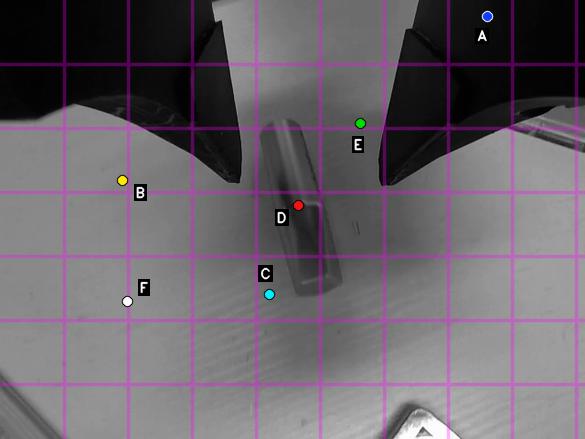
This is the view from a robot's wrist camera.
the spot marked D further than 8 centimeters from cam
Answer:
yes
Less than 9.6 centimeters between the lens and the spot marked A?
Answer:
yes
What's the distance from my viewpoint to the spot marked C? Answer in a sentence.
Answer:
Measured from the camera, the spot marked C is 14.9 centimeters away.
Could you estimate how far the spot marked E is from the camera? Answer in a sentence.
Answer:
The distance from the camera to the spot marked E is 18.6 centimeters.
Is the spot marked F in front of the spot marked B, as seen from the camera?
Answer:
yes
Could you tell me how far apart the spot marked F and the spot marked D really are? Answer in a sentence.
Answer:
The straight-line distance between the spot marked F and the spot marked D is 8.5 centimeters.
